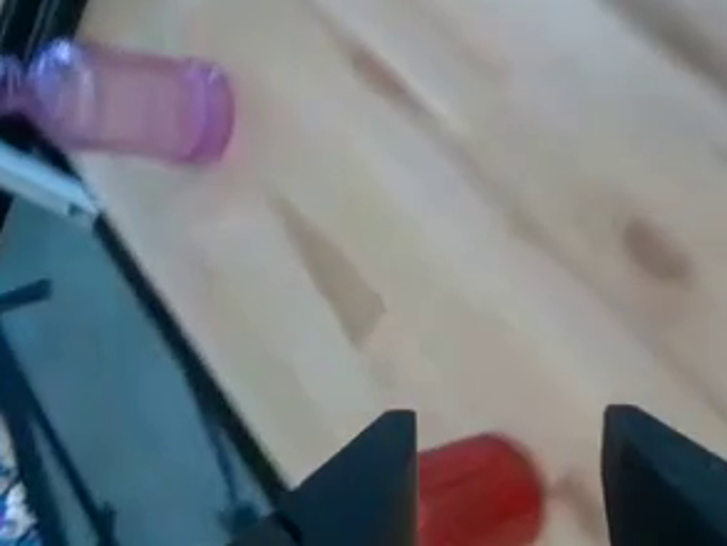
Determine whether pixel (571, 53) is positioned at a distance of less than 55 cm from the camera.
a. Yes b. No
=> a
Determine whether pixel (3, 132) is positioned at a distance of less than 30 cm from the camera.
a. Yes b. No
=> b
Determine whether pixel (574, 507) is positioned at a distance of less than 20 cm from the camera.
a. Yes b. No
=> b
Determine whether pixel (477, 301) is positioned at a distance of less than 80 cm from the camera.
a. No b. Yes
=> b
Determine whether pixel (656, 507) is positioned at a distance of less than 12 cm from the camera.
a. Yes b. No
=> a
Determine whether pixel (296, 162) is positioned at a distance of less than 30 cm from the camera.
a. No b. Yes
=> a
